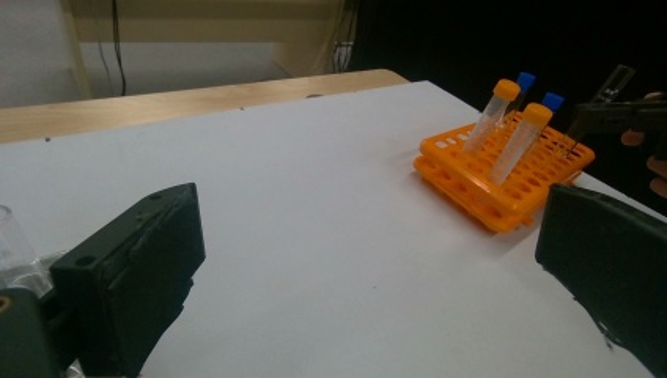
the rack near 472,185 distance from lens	335 mm
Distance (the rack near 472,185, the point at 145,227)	321 mm
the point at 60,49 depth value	1837 mm
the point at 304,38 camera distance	1756 mm
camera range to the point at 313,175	360 mm
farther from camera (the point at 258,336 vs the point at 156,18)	The point at 156,18
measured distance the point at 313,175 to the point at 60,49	2202 mm
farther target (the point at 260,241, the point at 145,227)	The point at 260,241
